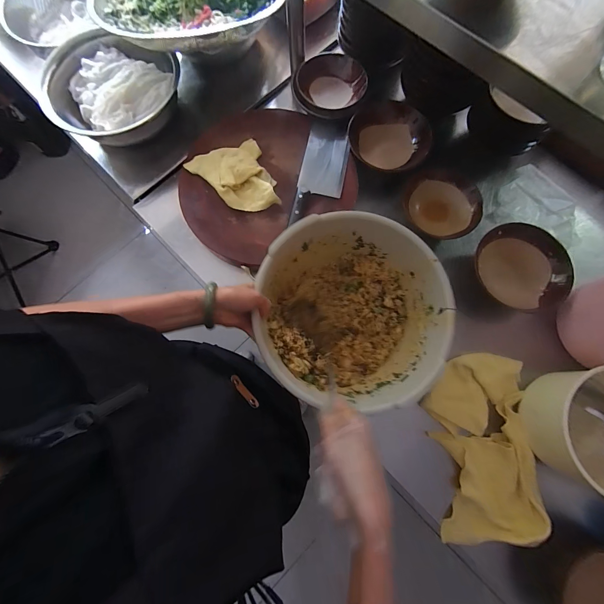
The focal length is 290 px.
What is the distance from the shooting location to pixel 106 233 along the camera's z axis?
179.1cm

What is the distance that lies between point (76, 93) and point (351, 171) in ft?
2.287

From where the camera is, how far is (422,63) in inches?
27.48

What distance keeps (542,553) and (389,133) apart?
3.044 ft

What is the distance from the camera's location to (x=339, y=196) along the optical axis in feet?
2.110

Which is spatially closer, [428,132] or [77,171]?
[428,132]

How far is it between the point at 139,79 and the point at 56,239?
1.498 metres

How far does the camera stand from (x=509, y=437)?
1.698 feet

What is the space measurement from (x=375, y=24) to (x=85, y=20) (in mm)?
803

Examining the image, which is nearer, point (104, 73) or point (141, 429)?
point (141, 429)

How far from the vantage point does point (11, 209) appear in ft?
5.652

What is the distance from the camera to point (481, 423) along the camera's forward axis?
21.69 inches

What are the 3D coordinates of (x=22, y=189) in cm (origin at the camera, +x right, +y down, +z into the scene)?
(-172.6, -69.5, 181.2)

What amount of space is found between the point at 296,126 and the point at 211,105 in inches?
10.35

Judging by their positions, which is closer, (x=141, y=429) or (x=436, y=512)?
(x=141, y=429)

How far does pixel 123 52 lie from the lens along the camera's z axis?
2.378ft

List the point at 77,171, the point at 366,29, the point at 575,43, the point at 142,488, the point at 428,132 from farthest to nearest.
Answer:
the point at 77,171, the point at 366,29, the point at 428,132, the point at 575,43, the point at 142,488

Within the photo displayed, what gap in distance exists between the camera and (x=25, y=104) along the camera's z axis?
157.7 cm

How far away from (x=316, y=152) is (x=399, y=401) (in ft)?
1.850

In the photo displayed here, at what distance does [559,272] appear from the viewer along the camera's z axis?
0.555 m

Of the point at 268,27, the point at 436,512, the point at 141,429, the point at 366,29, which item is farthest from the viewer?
the point at 268,27

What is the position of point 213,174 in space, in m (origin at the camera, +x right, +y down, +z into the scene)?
(-0.198, -0.286, 0.658)

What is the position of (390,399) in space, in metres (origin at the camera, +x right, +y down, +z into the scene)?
(0.136, 0.149, 0.450)
